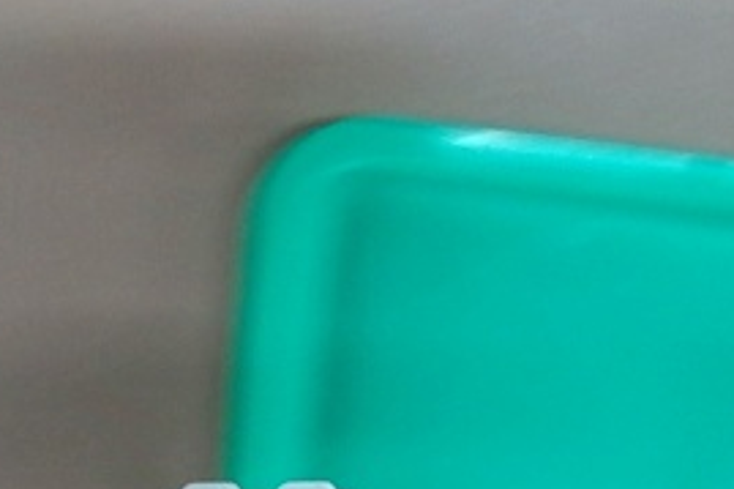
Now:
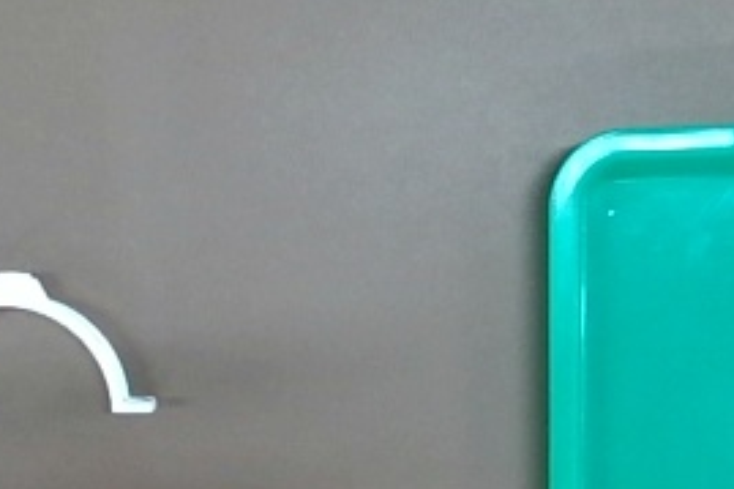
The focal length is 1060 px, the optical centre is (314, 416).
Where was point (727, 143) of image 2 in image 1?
[564, 169]
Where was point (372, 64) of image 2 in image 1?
out of view
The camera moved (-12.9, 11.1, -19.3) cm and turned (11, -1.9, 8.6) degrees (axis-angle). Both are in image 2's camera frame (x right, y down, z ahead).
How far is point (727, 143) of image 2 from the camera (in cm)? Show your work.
Same point in image 1: (564, 169)
Lens distortion: small
Corrected for the turn = (564, 169) rotated by (-11, 1.9, -8.6) degrees = (570, 339)
Disparity in y = 339 - 143 = 196 px
Pixels from centre = 339 - 416 = -77 px
Depth = (focal length · move down - pixels from centre · move ahead) / disparity = (1060 · 11.1 - (-77) · (-19.3)) / 196 = (11766 - 1486.1) / 196 = 10279.9 / 196 = 52.4 cm
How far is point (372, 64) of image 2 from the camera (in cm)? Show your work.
Same point in image 1: out of view, so can't triangulate
Depth by eye ≈ 54.7 cm
